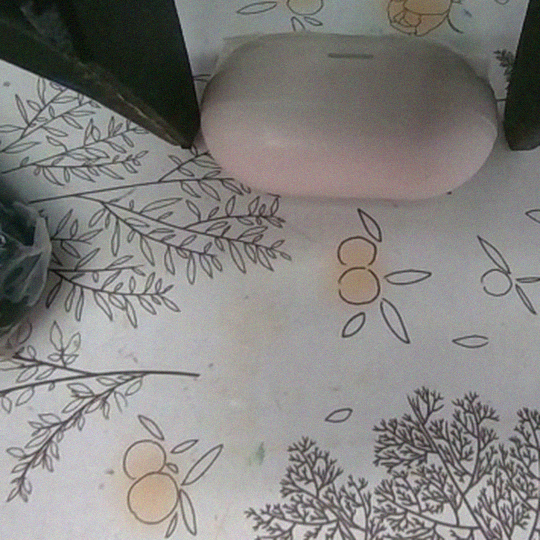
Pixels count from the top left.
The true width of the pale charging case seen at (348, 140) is 37 millimetres.
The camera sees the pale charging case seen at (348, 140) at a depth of 126 millimetres.
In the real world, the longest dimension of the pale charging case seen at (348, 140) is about 66 millimetres.
